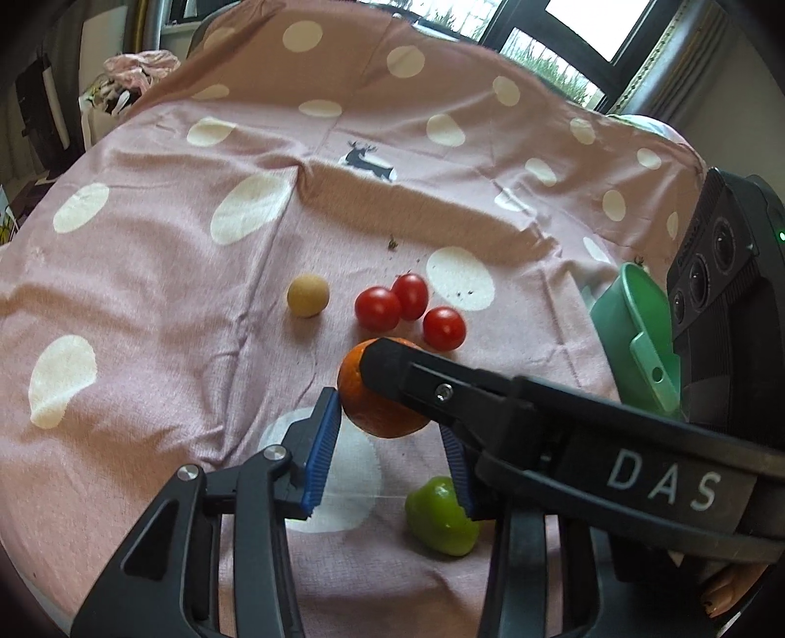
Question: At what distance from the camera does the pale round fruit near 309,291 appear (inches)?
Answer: Depth: 6.8 in.

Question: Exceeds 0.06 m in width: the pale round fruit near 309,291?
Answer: no

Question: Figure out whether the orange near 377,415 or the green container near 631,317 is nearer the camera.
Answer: Going with the orange.

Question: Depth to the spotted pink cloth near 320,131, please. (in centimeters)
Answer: Around 32.4 cm.

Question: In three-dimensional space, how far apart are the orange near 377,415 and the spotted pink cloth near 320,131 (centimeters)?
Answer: Just about 36.4 cm.

